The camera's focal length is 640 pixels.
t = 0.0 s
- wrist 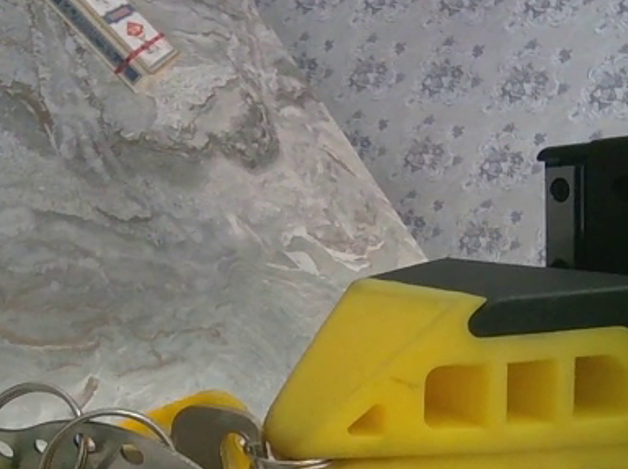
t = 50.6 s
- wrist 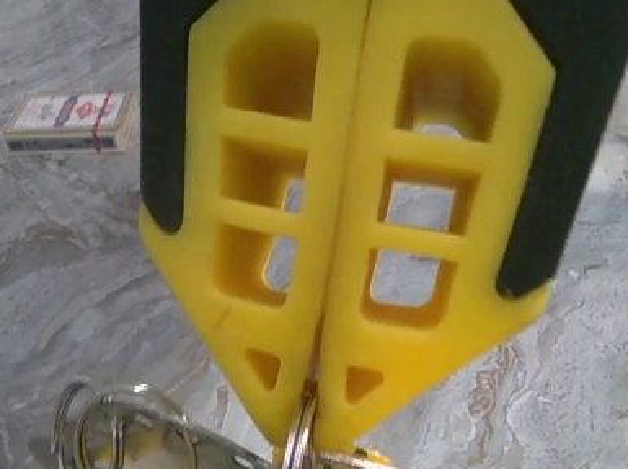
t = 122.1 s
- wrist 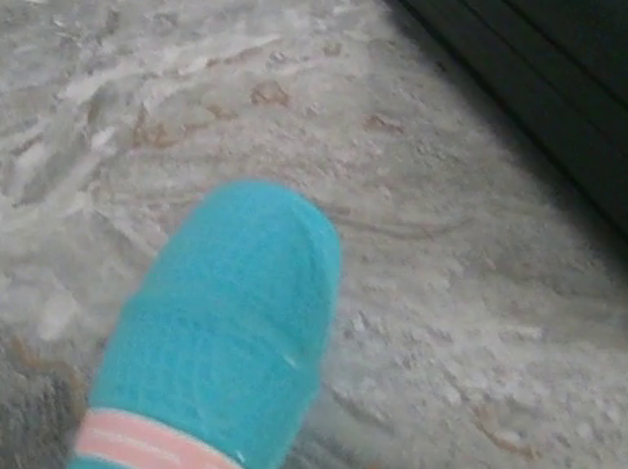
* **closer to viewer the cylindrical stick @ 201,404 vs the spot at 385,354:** The cylindrical stick @ 201,404.
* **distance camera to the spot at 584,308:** 0.167 m.
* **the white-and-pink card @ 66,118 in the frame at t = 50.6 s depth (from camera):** 0.457 m.
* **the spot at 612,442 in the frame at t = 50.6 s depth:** 0.282 m.
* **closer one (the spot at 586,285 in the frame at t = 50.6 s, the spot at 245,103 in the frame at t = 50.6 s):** The spot at 245,103 in the frame at t = 50.6 s.
